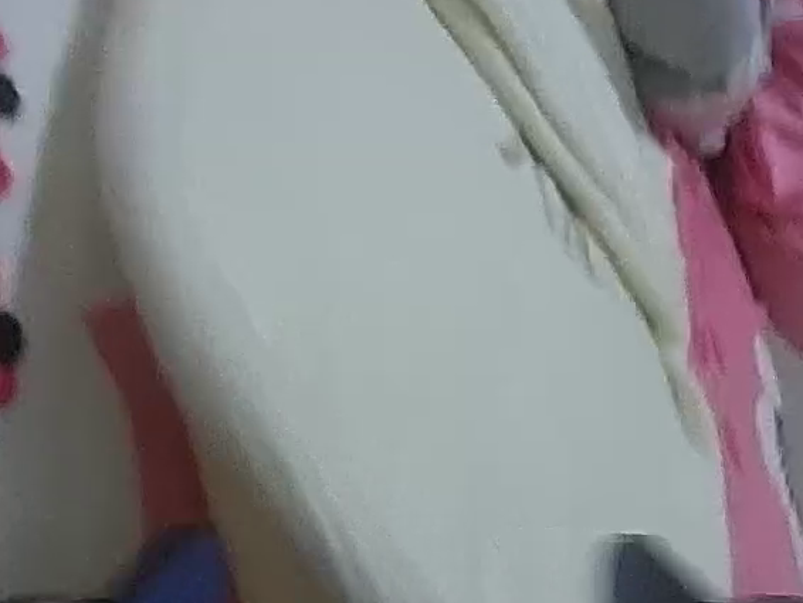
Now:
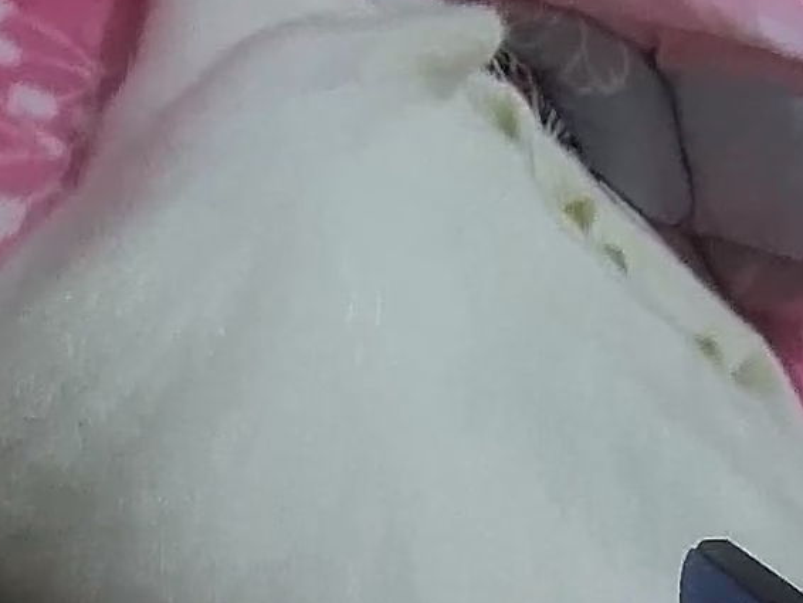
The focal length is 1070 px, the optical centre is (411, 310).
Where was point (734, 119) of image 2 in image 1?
out of view
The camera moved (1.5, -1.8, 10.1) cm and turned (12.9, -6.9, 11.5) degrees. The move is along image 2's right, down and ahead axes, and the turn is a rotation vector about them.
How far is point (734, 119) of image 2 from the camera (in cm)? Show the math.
Match in image 1: out of view, so can't triangulate
Depth ≈ 56.3 cm
